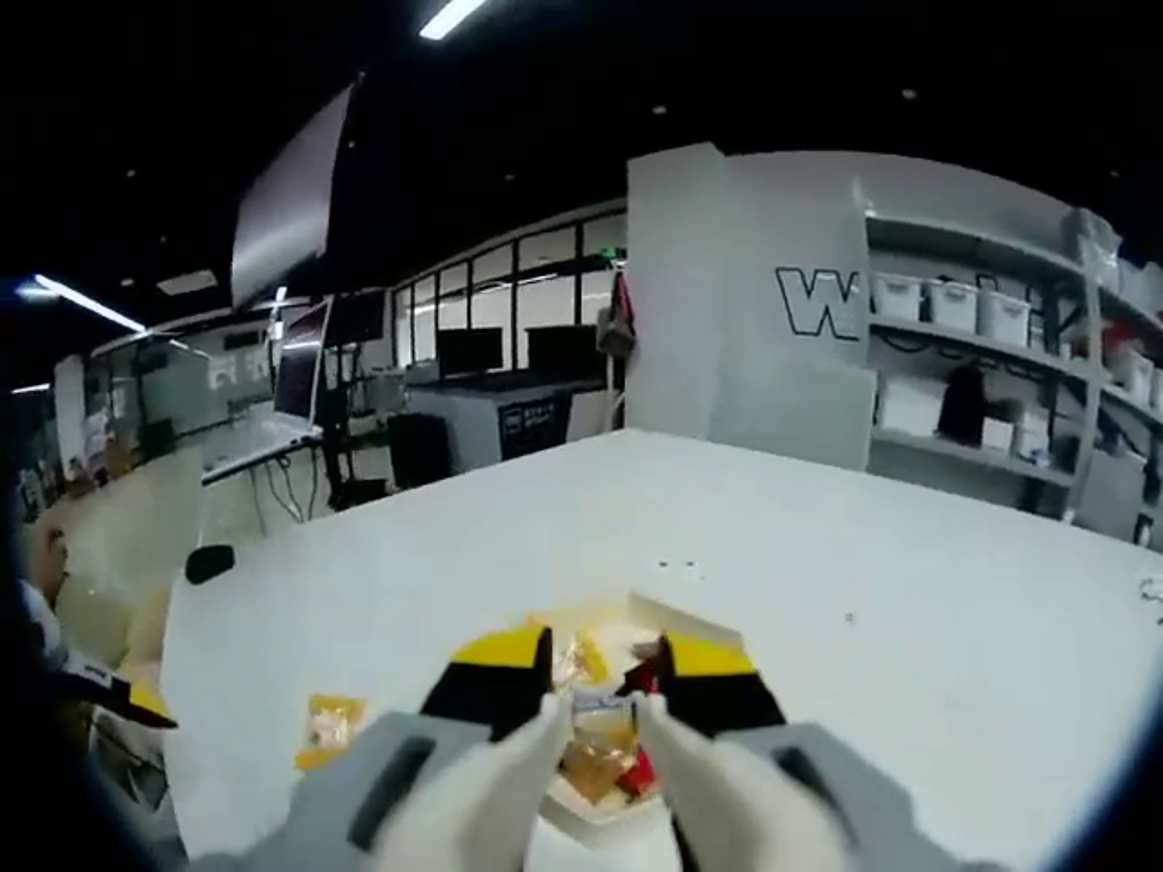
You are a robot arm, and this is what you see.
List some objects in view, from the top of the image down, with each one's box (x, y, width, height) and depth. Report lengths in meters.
1. white storage bin: [874, 274, 47, 48], 1.315 m
2. black computer monitor: [325, 291, 62, 56], 1.958 m
3. black computer monitor: [274, 298, 59, 125], 0.575 m
4. black computer monitor: [527, 325, 78, 55], 3.491 m
5. black computer monitor: [436, 327, 67, 51], 2.687 m
6. white storage bin: [876, 374, 69, 62], 1.511 m
7. black office chair: [387, 414, 65, 75], 2.407 m

